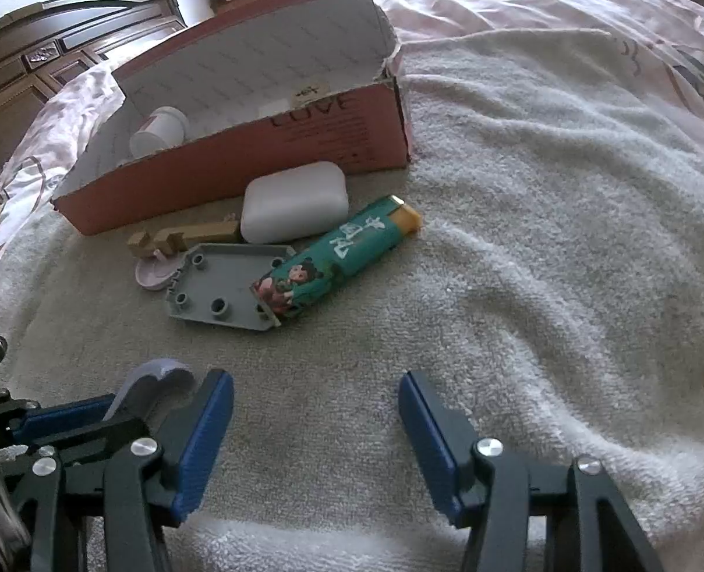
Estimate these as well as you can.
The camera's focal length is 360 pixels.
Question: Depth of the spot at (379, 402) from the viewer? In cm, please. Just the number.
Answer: 12.3

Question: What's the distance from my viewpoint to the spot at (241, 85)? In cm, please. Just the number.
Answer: 29.8

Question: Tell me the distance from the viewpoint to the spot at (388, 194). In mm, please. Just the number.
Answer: 179

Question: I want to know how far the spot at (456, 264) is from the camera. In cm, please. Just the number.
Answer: 14.6

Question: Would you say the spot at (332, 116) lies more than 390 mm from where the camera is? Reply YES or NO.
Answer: NO

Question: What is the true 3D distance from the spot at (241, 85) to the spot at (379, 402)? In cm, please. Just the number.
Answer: 31.7

